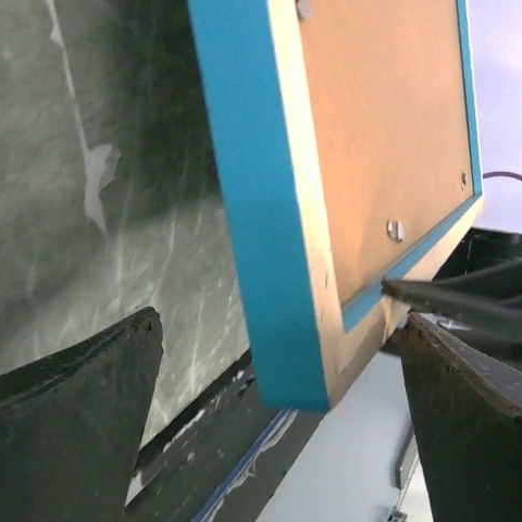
<question>How much reach is still needed along the approach axis to get level with the board @ [344, 129]? A rough figure will do. Tell me briefly.</question>
<answer>Roughly 60mm.</answer>
<question>Tell me if the board @ [344, 129] is further right than the fingers. Return a boolean.</question>
<answer>True</answer>
